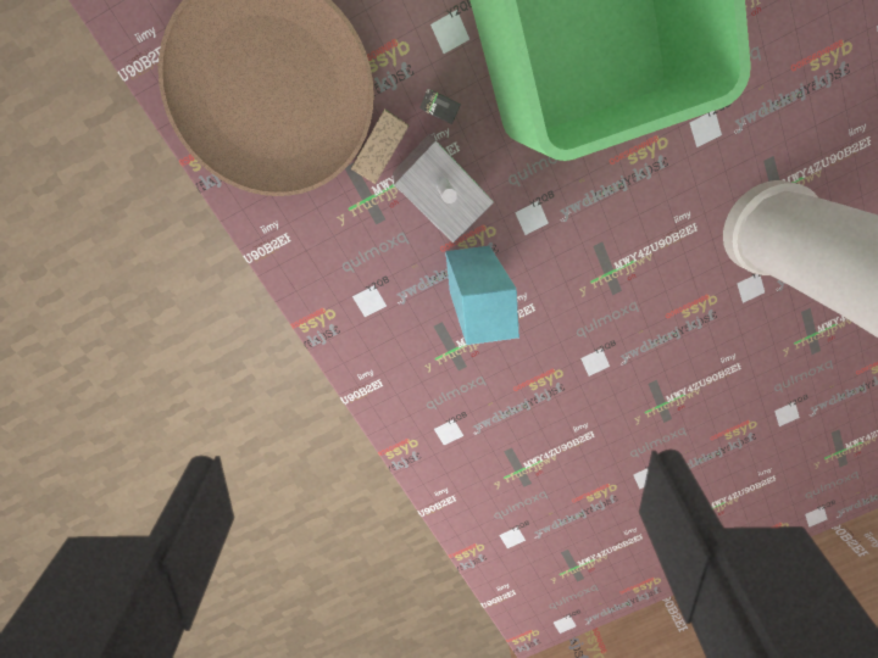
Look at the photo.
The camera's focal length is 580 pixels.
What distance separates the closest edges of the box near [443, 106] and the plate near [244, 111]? around 1.6 in
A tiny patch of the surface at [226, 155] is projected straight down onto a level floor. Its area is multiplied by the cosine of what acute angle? around 21 deg
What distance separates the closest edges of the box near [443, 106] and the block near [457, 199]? around 0.6 in
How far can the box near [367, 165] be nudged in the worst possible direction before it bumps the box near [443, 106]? around 0.7 in
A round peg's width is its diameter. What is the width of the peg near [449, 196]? around 0.4 in
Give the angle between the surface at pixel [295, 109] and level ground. around 0 deg
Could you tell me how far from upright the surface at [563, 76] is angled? around 90 deg
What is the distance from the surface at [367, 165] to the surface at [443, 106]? around 3.4 in
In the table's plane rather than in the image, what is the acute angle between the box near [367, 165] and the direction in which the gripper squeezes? around 57 deg
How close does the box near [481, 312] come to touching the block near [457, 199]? around 1.0 in
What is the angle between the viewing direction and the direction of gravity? around 24 deg
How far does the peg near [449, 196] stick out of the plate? around 2.0 in
